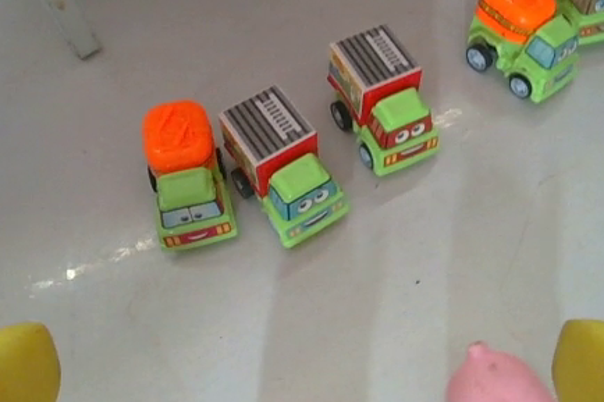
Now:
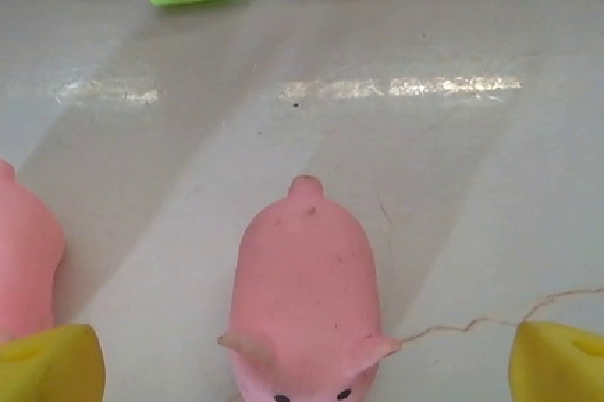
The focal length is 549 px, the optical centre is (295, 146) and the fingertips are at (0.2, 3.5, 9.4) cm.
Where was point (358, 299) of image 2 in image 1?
out of view
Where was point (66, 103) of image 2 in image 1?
[261, 347]
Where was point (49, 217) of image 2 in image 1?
out of view
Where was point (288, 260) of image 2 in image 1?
out of view
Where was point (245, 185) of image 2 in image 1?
[414, 356]
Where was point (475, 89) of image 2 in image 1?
[526, 220]
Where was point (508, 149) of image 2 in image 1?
[569, 255]
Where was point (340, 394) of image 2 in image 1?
out of view
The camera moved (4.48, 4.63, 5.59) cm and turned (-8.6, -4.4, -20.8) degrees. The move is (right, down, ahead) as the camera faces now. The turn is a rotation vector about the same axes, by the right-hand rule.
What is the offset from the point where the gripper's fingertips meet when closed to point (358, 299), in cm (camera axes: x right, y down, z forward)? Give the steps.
Match in image 1: out of view, so can't triangulate
Estimated depth ≈ 10.4 cm
Right of the camera = (x - centre x) × depth / focal length = (358 - 295) × 10.4 / 549 = 1.2 cm
Down from the camera = (y - centre y) × depth / focal length = (299 - 146) × 10.4 / 549 = 2.9 cm
Offset = (right, down, depth) - fingertips = (1.2, 2.9, 10.4) - (0.2, 3.5, 9.4) = (1.0, -0.6, 1.0) cm
Between the fingers? maybe
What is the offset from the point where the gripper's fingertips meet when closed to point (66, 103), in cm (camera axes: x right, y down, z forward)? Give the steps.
Match in image 1: (261, 347)
Lens distortion: small
With the camera's turn undone = (261, 347) rotated by (8.6, 4.4, 20.8) degrees = (251, 242)
Disparity in x = 251 - 66 = 185 px
Pixels from centre = 251 - 295 = -44 px
Depth = (focal length × move right - pixels from centre × move ahead) / disparity = (549 × 4.48 - (-44) × 5.59) / 185 = (2459.52 - (-245.96)) / 185 = 2705.48 / 185 = 14.6 cm
Right of the camera = (x - centre x) × depth / focal length = (66 - 295) × 14.6 / 549 = -6.1 cm
Down from the camera = (y - centre y) × depth / focal length = (103 - 146) × 14.6 / 549 = -1.1 cm
Offset = (right, down, depth) - fingertips = (-6.1, -1.1, 14.6) - (0.2, 3.5, 9.4) = (-6.3, -4.6, 5.2) cm
Between the fingers? no
